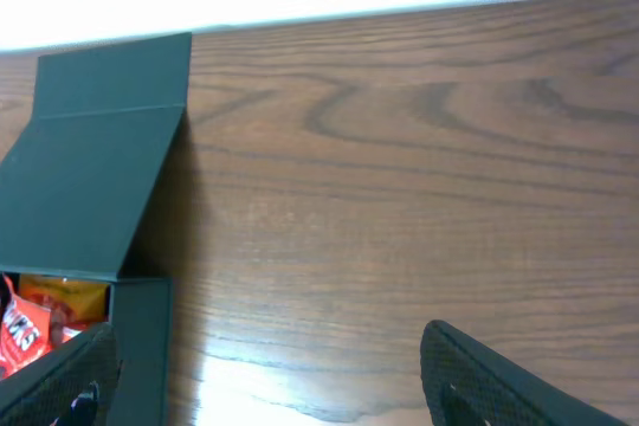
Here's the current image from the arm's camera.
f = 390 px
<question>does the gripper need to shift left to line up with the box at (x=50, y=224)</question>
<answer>yes</answer>
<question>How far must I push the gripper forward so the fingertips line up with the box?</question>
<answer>~22.3cm</answer>
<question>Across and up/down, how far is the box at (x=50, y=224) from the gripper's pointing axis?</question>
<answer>left 18.6cm and down 7.7cm</answer>
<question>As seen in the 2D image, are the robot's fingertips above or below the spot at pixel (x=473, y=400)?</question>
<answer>above</answer>
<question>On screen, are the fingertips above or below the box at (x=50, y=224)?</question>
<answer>below</answer>
